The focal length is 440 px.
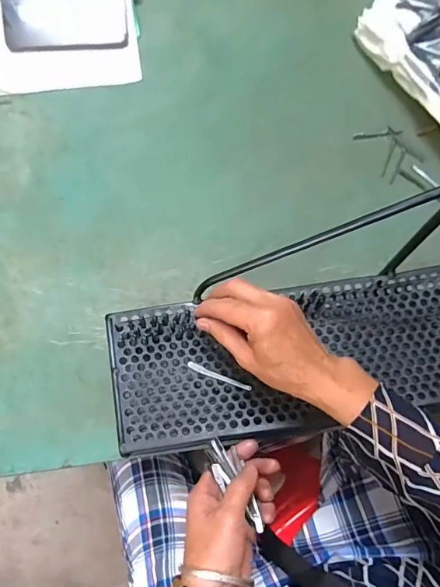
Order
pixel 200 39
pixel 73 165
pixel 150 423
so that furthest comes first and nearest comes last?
pixel 200 39, pixel 73 165, pixel 150 423

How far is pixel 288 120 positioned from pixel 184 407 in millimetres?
412

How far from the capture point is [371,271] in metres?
0.555

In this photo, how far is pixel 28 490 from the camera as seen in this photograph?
96.1 cm

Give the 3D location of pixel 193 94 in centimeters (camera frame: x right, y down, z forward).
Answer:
(-3.8, -24.8, 62.7)

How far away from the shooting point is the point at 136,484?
0.513 m

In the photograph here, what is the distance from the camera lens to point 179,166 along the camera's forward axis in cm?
59.5

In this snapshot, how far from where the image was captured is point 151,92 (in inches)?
25.16

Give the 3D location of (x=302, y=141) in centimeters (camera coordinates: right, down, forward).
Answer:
(10.5, -18.6, 62.1)

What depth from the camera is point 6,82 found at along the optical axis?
63.9 cm

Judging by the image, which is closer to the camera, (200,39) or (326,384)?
(326,384)

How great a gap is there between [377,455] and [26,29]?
0.696 meters

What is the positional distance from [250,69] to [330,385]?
465mm

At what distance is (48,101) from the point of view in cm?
64.1

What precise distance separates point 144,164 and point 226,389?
32.4 cm

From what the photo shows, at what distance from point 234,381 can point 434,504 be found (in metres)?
0.200

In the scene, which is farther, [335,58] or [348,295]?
[335,58]

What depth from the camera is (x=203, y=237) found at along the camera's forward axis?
1.858 ft

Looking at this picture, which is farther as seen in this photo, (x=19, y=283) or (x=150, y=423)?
(x=19, y=283)

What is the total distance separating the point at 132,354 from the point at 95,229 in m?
0.198

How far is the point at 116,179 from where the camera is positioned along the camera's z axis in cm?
58.4

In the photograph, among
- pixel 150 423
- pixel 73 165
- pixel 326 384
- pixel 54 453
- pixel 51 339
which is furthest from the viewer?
pixel 73 165

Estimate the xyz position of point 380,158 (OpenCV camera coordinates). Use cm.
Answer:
(20.9, -16.6, 62.8)
